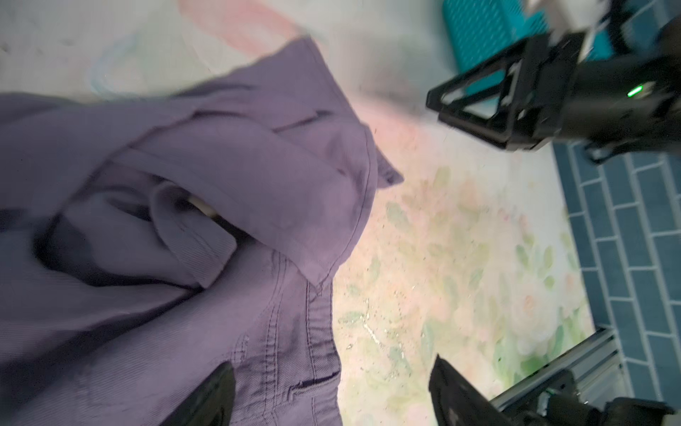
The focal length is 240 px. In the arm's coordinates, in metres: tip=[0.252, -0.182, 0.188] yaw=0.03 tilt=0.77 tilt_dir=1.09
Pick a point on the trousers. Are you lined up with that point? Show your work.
Trousers: at (257, 166)
Spot straight below the gripper: (268, 306)
Offset right in the picture ≈ -0.017 m
Offset up in the picture ≈ 0.129 m
Picture right, in the arm's axes = (cos(yaw), sin(yaw)) = (cos(0.03), sin(0.03)) = (1.000, 0.030)
Picture up, in the arm's axes = (-sin(yaw), cos(yaw)) = (-0.030, 1.000)
Move = offset right × picture right + offset up × picture up = -0.017 × (1.000, 0.030) + 0.129 × (-0.030, 1.000) = (-0.021, 0.128) m
New position = tip + move = (0.252, -0.182) + (-0.021, 0.128) = (0.231, -0.054) m
Distance to move = √((-0.021)² + 0.128²) = 0.130 m
Lined up (within 0.02 m)? 0.130 ≥ 0.02, so no
